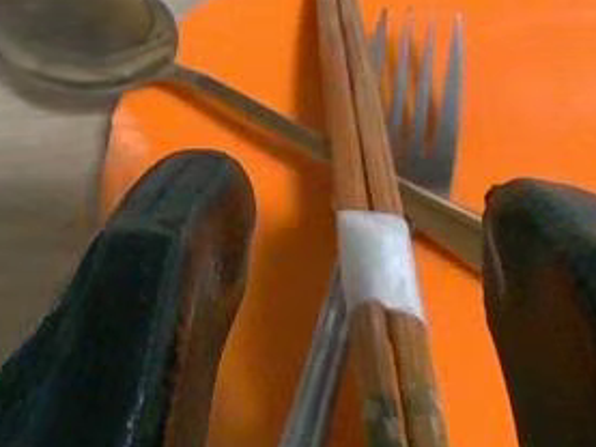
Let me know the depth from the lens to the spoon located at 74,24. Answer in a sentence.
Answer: The spoon located at 74,24 has a depth from the camera of 22.5 cm.
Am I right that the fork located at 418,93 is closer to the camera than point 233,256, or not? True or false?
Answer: false
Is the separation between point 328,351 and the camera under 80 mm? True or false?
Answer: false
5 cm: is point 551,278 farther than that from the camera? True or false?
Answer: true
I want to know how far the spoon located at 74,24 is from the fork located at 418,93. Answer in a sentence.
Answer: The fork located at 418,93 lies at a distance from the spoon located at 74,24 of about 9.2 cm.
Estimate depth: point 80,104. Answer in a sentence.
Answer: From the viewpoint of this photo, point 80,104 is 24.3 cm away.
